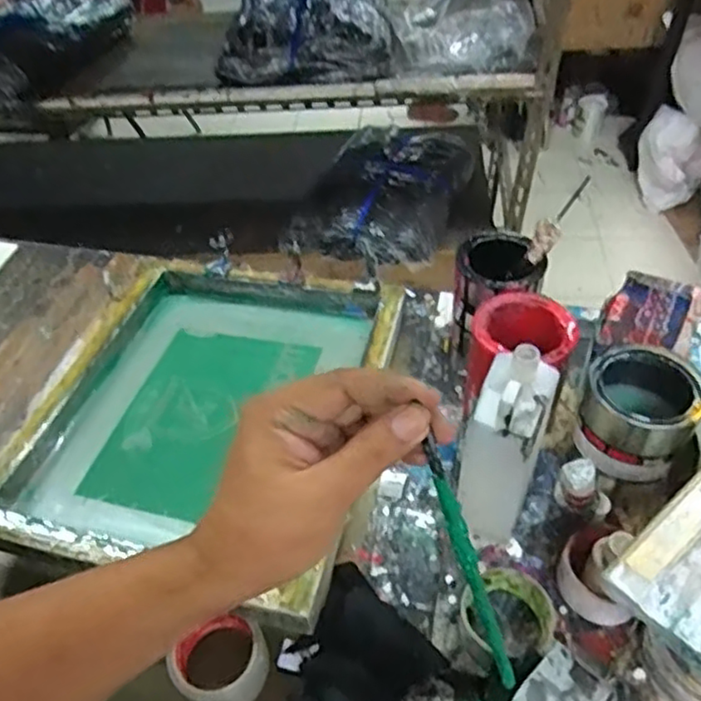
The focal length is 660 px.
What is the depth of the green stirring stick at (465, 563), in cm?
35.6
